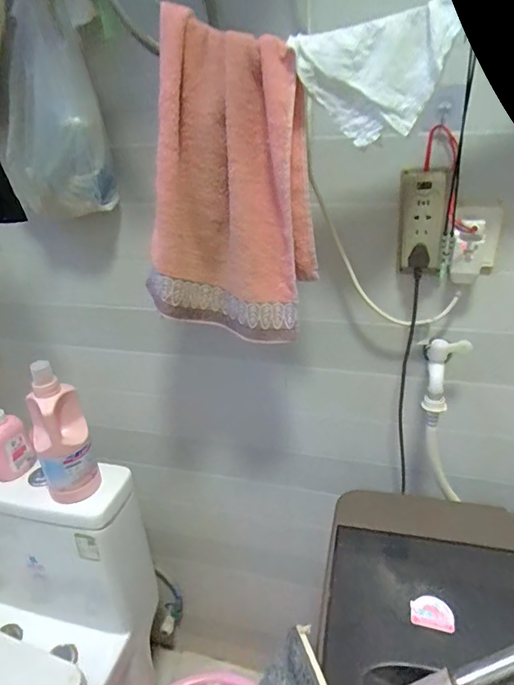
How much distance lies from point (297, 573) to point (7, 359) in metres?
0.847

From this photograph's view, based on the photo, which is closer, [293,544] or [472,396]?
[472,396]

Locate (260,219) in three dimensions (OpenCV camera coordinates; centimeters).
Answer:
(0.5, -16.3, 61.5)

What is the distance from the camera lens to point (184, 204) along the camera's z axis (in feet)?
2.026

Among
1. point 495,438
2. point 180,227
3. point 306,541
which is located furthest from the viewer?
point 306,541

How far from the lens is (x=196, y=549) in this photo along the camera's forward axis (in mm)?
1208

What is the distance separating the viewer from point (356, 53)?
0.528m

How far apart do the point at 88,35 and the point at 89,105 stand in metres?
0.102

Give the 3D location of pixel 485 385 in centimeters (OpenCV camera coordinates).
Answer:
(38.4, 7.3, 78.6)

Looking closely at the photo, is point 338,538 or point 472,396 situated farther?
point 472,396

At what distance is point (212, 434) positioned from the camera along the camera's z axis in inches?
39.46

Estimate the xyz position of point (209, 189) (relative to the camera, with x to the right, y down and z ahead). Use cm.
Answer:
(-6.3, -20.3, 61.3)

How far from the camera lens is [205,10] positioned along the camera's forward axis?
65.9cm

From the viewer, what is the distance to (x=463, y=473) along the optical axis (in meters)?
0.836

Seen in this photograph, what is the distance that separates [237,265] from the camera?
65.1 centimetres

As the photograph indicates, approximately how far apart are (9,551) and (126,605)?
315 mm

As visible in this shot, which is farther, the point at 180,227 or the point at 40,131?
the point at 40,131

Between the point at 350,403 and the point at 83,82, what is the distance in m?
0.696

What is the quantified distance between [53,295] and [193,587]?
859 mm

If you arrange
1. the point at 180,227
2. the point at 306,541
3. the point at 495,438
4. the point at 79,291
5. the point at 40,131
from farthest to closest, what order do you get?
1. the point at 306,541
2. the point at 79,291
3. the point at 495,438
4. the point at 40,131
5. the point at 180,227

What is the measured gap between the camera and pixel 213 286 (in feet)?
2.264

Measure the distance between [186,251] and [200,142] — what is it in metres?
0.147

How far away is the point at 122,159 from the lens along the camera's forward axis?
29.00 inches
